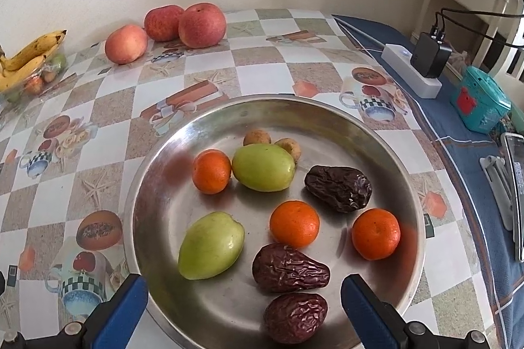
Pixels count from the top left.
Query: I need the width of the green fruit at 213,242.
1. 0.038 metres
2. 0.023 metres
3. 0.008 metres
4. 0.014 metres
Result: 1
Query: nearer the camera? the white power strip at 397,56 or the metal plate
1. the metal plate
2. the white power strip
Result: 1
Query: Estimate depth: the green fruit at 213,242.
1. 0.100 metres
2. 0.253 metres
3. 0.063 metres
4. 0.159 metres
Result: 4
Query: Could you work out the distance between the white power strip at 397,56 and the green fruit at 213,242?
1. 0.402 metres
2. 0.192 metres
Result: 1
